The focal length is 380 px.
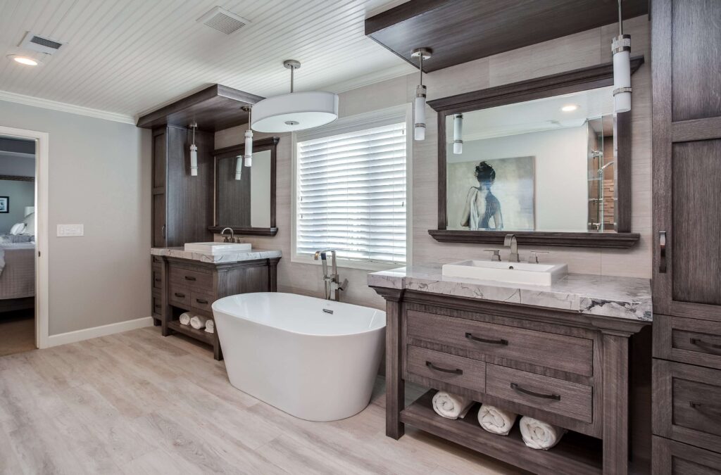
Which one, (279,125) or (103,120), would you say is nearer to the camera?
(279,125)

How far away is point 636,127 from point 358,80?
196 cm

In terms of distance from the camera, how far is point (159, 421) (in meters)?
2.33

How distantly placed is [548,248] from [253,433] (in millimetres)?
2033

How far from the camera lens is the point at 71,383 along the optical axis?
290 cm

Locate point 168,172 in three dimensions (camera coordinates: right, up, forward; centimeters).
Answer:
(-210, 72, 420)

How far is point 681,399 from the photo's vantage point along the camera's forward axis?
1.42 meters

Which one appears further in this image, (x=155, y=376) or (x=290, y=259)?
(x=290, y=259)

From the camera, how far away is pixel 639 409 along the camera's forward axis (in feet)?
6.59

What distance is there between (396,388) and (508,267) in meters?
0.93

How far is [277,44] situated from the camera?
256 centimetres

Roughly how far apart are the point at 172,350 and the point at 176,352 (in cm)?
7

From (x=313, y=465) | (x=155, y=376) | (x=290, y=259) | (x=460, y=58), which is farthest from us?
(x=290, y=259)

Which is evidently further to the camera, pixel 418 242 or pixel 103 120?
pixel 103 120

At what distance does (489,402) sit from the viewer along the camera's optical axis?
1812mm

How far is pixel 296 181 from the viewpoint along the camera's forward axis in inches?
144

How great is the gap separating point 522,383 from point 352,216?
1.92 m

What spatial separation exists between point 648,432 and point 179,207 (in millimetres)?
4429

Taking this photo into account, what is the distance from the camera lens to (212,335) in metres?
3.48

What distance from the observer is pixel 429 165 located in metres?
2.73

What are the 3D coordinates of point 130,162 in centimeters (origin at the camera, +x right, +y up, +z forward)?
(-258, 84, 430)

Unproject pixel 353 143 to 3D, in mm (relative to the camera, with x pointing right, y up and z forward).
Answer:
(-56, 792, 3219)

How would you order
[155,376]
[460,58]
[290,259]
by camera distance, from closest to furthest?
[460,58] < [155,376] < [290,259]
